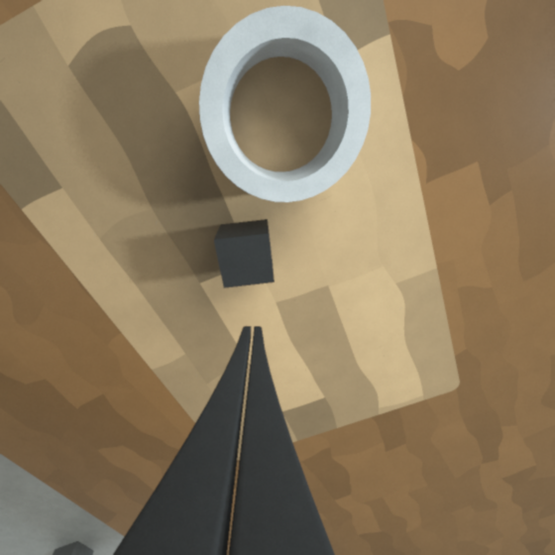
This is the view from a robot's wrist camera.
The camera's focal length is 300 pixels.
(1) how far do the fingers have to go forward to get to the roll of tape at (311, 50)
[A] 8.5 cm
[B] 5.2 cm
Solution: A
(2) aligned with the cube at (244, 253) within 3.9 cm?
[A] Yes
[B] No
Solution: A
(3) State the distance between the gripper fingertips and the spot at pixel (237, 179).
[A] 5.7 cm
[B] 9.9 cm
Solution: B
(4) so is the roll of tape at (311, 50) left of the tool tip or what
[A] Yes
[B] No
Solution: B
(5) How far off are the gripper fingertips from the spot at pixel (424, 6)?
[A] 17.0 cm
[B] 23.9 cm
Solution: B
